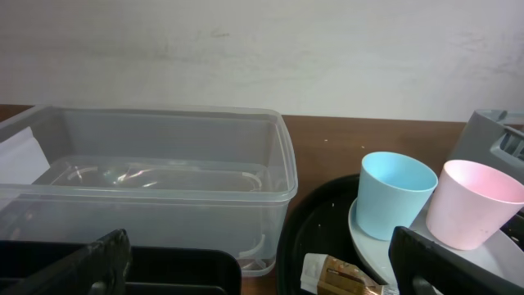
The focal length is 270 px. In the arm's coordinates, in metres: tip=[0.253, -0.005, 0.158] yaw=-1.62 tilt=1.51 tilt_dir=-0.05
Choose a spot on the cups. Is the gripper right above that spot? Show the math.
Cups: at (394, 197)
Going straight down, the gripper lands: below the picture
Error right in the picture ~ 0.143 m
Error up in the picture ~ 0.146 m
Picture right, in the arm's axes = (cos(yaw), sin(yaw)) = (cos(-1.62), sin(-1.62)) = (-0.049, -0.999)
Picture up, in the arm's axes = (-sin(yaw), cos(yaw)) = (0.999, -0.049)
Move = error right * picture right + error up * picture up = 0.143 * (-0.049, -0.999) + 0.146 * (0.999, -0.049) = (0.139, -0.150) m
New position = tip + move = (0.253, -0.005) + (0.139, -0.150) = (0.392, -0.155) m
Length of the move = sqrt(0.139**2 + (-0.150)**2) = 0.205 m
Lined up (within 0.02 m)? 0.205 >= 0.02, so no
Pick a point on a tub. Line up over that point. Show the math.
Tub: at (147, 165)
Going straight down, the gripper lands: below the picture
Error right in the picture ~ -0.169 m
Error up in the picture ~ 0.283 m
Picture right, in the arm's axes = (cos(yaw), sin(yaw)) = (cos(-1.62), sin(-1.62)) = (-0.049, -0.999)
Picture up, in the arm's axes = (-sin(yaw), cos(yaw)) = (0.999, -0.049)
Move = error right * picture right + error up * picture up = -0.169 * (-0.049, -0.999) + 0.283 * (0.999, -0.049) = (0.291, 0.155) m
New position = tip + move = (0.253, -0.005) + (0.291, 0.155) = (0.544, 0.150) m
Length of the move = sqrt(0.291**2 + 0.155**2) = 0.330 m
Lined up before moving (within 0.02 m)? 0.330 >= 0.02, so no
